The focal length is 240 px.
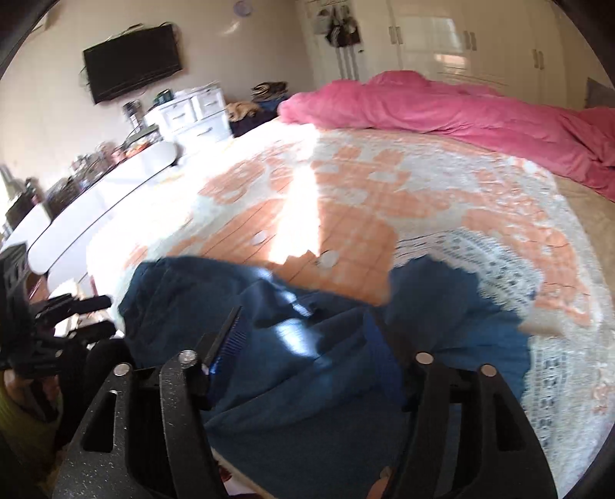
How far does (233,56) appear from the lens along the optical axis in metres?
1.667

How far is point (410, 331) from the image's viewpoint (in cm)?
17.7

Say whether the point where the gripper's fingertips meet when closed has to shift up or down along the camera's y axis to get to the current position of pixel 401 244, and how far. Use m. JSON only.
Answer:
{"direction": "up", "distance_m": 0.045}

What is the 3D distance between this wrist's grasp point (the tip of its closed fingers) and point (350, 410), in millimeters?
91

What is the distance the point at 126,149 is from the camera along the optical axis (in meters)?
1.101

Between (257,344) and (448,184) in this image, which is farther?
(448,184)

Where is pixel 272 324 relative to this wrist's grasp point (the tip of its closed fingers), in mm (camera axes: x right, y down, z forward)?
(-32, 29, 76)

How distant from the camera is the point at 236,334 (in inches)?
3.75

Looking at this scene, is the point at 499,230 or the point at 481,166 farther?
the point at 481,166

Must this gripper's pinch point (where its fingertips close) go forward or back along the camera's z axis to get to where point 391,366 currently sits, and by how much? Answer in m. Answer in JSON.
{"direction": "back", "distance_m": 0.054}

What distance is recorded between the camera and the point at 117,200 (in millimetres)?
1015

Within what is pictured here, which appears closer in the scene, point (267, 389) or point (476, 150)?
point (267, 389)

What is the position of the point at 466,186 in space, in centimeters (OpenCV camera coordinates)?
(29.7, -12.2, 35.3)

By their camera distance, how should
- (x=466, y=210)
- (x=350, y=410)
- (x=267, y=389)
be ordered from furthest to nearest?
(x=466, y=210), (x=267, y=389), (x=350, y=410)

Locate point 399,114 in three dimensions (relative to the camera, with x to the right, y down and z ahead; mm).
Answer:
(306, -451, 635)

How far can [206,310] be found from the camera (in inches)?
9.49

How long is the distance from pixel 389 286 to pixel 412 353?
6.68 inches

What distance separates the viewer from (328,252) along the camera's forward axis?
29.6 cm

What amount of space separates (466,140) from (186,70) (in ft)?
6.860

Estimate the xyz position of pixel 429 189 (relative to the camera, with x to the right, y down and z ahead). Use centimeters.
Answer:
(21.5, -11.0, 36.2)

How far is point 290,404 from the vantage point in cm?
15.9

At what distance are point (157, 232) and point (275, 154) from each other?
379mm

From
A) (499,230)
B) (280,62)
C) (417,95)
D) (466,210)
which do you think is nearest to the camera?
(499,230)

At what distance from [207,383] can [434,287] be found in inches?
7.92

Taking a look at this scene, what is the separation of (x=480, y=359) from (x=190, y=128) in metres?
1.809

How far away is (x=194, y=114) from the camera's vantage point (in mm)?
1330

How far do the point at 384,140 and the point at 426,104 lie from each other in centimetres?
24.1
